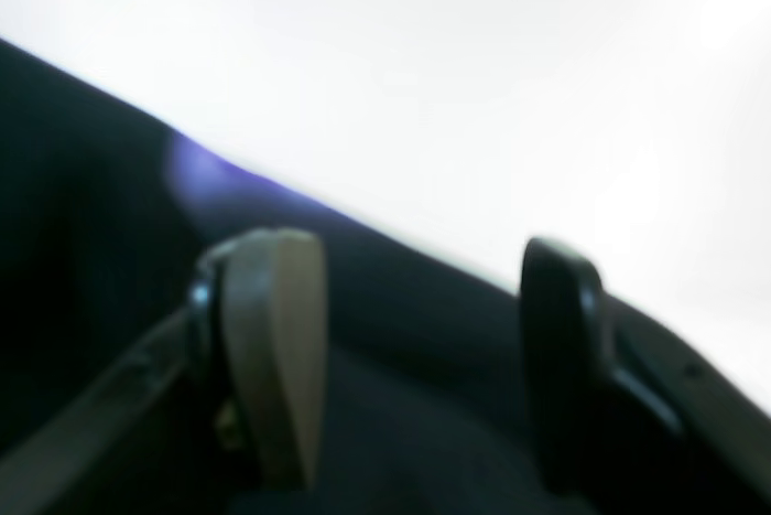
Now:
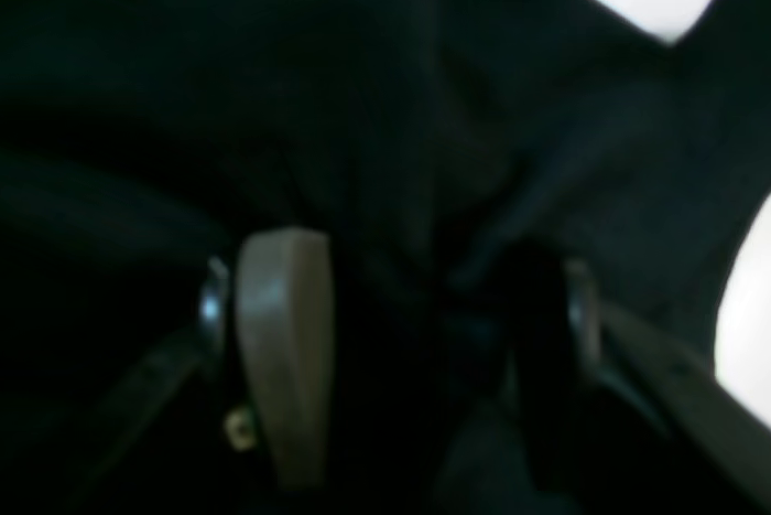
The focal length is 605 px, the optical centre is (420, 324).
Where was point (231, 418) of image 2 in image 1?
on the gripper
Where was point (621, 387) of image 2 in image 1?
on the gripper
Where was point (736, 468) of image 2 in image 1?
on the gripper
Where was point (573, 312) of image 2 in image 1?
on the gripper
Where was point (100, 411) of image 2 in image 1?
on the gripper
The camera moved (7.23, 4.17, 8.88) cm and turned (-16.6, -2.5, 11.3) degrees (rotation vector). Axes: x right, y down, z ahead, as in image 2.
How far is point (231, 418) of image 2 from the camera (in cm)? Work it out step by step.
In image 1: it moves with the camera, so can't triangulate
Estimated depth ≈ 8.9 cm
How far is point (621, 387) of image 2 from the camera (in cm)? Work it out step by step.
In image 1: it moves with the camera, so can't triangulate
Estimated depth ≈ 7.9 cm
